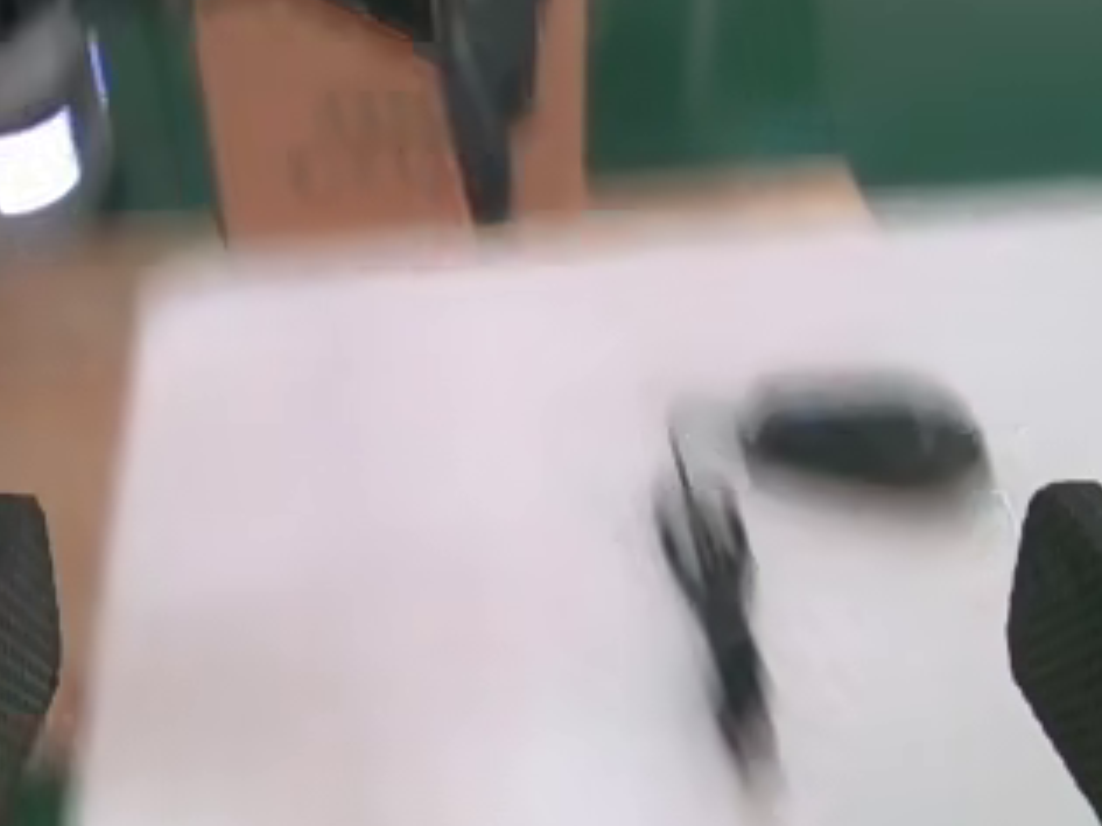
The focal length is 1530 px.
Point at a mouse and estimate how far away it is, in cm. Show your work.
Pixel: (869, 432)
Edges: (743, 434), (981, 434)
Apparent size = 981 - 743 = 238 px
Actual size: about 9.9 cm
Distance = focal length * actual size / apparent size = 1530 * 9.9 / 238 = 63.6 cm
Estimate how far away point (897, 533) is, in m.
0.619
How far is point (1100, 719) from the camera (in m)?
0.131
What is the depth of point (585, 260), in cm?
76.6
